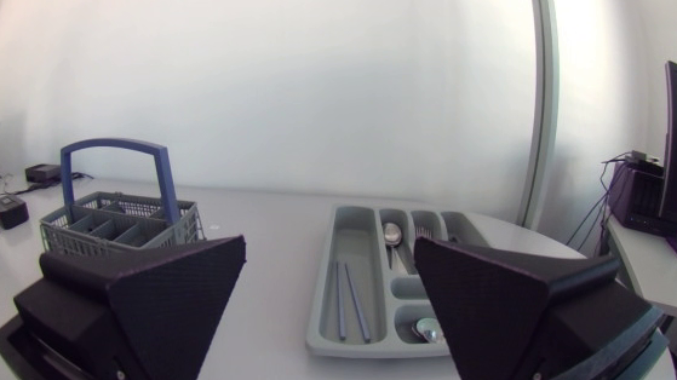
depth reading for the spot at (199,32): 66.8 centimetres
camera range to the spot at (511,179): 83.4 centimetres
distance camera to the spot at (216,358): 23.3 centimetres
the spot at (334,103) range from camera: 75.1 centimetres
the spot at (217,99) distance from viewpoint: 73.4 centimetres
3D distance between the spot at (216,358) and the spot at (334,103): 68.1 centimetres
